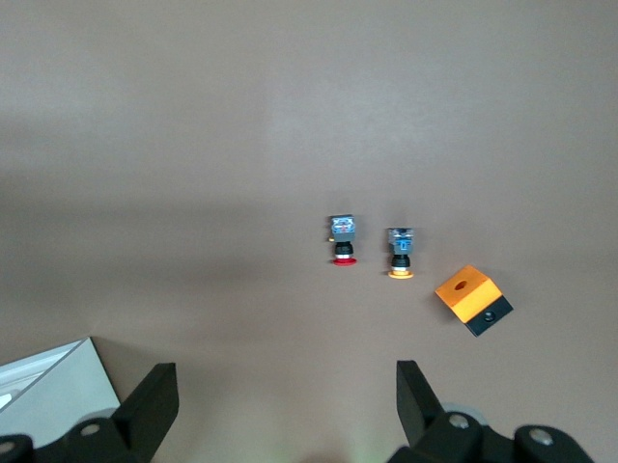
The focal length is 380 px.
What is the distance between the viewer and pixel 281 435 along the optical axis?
0.680 metres

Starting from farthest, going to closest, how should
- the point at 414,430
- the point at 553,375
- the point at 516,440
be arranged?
the point at 553,375
the point at 414,430
the point at 516,440

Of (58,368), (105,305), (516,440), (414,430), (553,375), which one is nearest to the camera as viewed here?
(516,440)

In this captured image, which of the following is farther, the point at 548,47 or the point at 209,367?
the point at 209,367

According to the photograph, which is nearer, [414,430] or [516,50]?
[414,430]

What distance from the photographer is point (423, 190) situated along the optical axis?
23.15 inches

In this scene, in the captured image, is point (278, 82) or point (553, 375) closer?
point (278, 82)

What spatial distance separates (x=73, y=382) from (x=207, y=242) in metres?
0.284

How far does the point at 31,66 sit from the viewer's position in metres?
0.536

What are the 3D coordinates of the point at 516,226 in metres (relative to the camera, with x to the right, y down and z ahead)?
(0.332, -0.011, 0.603)

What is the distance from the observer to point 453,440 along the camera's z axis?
3.81 inches

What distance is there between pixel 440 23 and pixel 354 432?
695mm

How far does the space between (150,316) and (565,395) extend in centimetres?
75.0

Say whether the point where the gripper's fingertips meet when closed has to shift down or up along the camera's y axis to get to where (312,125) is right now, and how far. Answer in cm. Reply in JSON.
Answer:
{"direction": "up", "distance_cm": 22.2}

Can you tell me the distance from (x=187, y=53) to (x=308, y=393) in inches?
23.04

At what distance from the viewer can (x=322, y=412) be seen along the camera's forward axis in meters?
0.671

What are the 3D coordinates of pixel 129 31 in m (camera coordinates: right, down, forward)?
(-0.259, -0.289, 0.529)

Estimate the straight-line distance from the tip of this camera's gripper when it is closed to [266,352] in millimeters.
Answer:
504

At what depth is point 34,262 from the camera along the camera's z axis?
597mm

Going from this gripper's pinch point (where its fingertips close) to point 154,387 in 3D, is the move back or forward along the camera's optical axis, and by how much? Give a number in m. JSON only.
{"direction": "back", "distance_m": 0.034}

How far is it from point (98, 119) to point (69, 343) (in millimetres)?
378

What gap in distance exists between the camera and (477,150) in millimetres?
576

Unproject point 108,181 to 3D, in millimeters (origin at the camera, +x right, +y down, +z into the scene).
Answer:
(-313, -79, 573)

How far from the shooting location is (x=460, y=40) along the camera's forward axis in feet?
1.775

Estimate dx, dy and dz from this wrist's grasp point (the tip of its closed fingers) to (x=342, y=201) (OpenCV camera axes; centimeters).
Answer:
(5.9, -11.0, 42.6)

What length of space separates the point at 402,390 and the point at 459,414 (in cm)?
4.3

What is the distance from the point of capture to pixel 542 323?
0.641 metres
